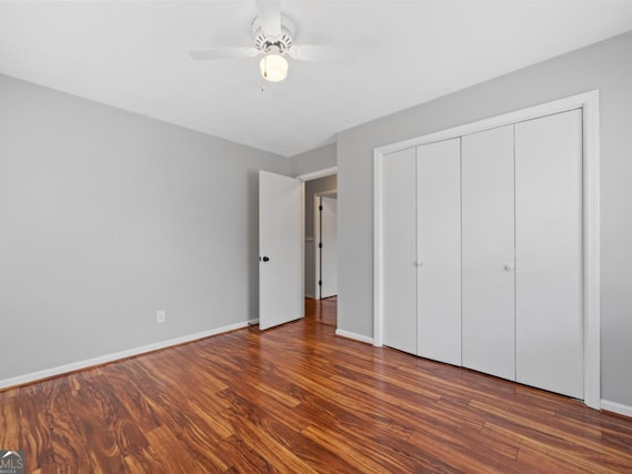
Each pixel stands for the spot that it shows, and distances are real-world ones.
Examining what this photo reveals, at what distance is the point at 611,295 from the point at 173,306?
3669 mm

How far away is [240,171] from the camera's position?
3.63 metres

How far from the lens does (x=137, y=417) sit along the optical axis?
1722 millimetres

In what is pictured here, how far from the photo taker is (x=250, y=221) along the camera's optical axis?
3743 mm

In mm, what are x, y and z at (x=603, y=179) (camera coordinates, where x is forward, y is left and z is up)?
(1854, -1879, 379)

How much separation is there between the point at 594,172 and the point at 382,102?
165 cm

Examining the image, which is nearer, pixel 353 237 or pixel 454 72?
pixel 454 72

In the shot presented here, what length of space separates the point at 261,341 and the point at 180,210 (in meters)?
1.73

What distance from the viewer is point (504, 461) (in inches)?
55.7

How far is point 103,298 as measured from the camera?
98.8 inches

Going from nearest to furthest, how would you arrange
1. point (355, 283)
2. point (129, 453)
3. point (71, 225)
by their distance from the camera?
point (129, 453)
point (71, 225)
point (355, 283)

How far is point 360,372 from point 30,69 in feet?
11.5

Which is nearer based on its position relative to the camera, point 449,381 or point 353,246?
point 449,381

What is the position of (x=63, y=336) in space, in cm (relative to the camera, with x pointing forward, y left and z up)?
(229, 216, -85)

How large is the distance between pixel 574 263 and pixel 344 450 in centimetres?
195

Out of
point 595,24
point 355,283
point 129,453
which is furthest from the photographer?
point 355,283

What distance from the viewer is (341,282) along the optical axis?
128 inches

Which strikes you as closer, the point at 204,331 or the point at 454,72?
the point at 454,72

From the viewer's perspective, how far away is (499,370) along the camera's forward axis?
223 centimetres

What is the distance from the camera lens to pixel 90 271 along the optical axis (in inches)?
95.8

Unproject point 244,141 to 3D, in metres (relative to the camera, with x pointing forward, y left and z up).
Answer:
(3.58, 0.94, 1.26)

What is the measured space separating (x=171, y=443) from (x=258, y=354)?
4.02 ft

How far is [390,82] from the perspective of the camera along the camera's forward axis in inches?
89.8
